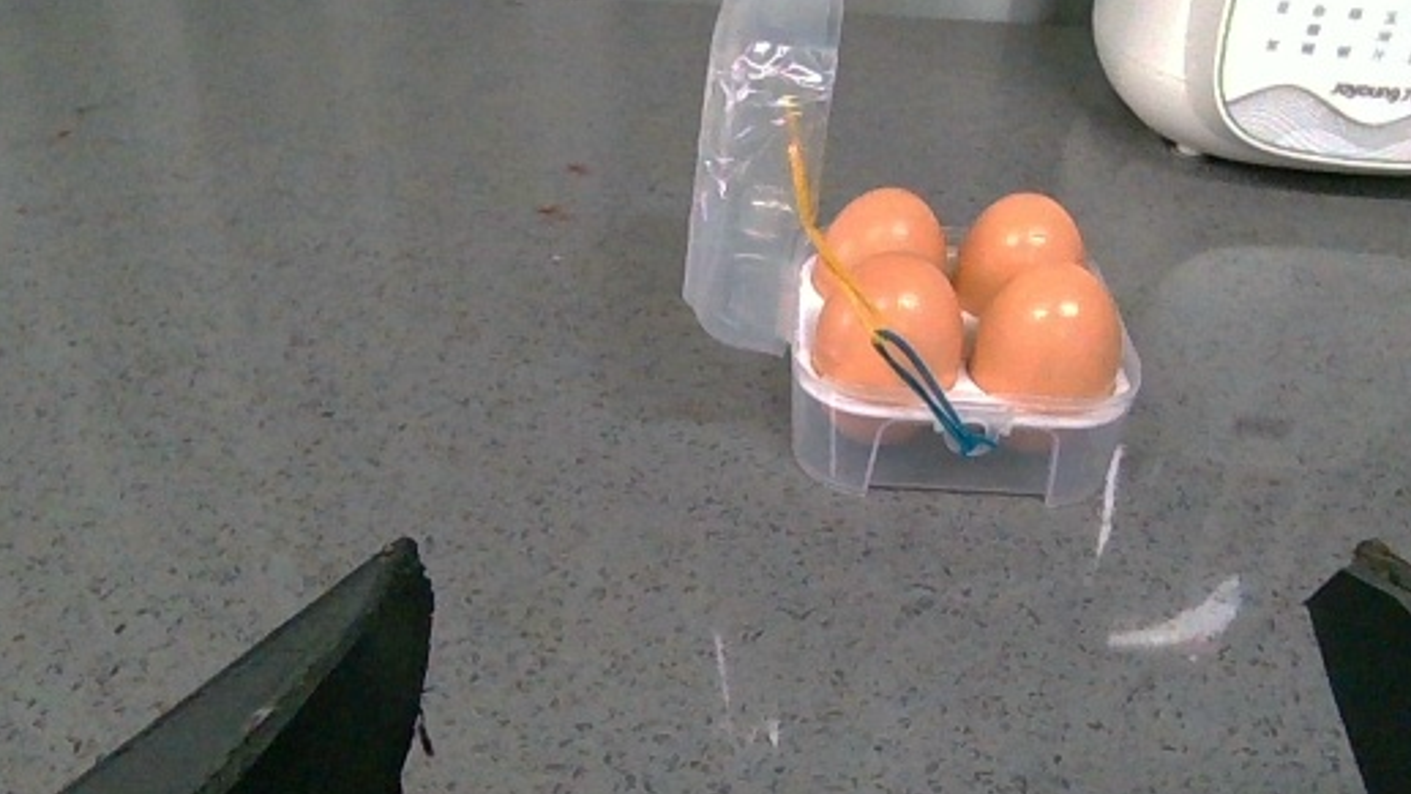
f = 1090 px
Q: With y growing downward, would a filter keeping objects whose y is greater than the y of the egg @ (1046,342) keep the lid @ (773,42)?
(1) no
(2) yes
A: (1) no
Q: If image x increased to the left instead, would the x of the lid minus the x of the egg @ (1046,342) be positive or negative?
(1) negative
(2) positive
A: (2) positive
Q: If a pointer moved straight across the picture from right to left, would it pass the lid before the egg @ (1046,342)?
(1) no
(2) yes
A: (1) no
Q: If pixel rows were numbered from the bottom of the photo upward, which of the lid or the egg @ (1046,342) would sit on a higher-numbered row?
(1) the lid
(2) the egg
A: (1) the lid
